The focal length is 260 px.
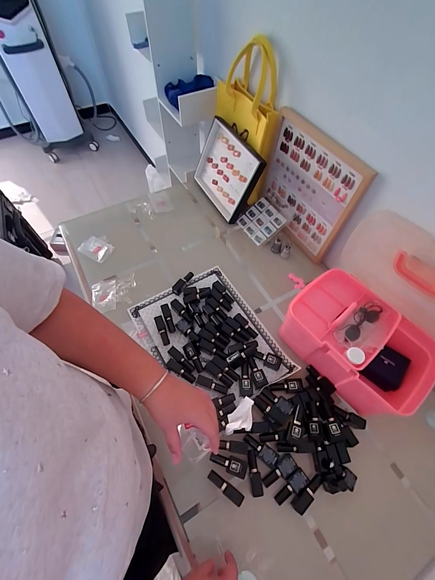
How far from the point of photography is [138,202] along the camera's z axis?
92.3 centimetres

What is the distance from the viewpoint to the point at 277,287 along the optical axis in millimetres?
1030

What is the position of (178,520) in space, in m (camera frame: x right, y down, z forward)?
(-0.074, 0.439, 0.505)

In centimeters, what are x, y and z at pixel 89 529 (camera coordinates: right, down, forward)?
(-12.5, 23.4, 25.8)

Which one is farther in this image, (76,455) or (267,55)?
(267,55)

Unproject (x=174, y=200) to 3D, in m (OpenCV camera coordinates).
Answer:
(-0.169, -0.349, 1.036)

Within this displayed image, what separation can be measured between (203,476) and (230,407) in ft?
0.468

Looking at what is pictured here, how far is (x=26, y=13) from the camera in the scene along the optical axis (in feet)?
5.003

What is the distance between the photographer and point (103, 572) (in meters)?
0.263

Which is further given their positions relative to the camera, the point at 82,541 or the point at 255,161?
the point at 255,161

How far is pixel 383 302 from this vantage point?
0.623 meters

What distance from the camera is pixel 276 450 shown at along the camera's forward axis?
56.7cm

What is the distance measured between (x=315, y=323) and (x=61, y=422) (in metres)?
0.535

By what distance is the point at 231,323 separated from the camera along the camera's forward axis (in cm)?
69.4

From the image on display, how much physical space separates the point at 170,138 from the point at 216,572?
133.6 centimetres

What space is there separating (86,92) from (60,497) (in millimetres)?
2800

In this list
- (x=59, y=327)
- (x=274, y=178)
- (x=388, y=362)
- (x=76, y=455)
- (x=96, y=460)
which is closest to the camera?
(x=76, y=455)

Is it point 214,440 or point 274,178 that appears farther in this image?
point 274,178

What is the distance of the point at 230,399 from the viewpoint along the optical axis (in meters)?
0.611

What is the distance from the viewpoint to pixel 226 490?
51.9 centimetres

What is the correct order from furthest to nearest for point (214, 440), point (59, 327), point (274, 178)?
point (274, 178)
point (214, 440)
point (59, 327)

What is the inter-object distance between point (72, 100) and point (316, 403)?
8.799 feet

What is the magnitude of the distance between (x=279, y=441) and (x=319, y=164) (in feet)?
2.194
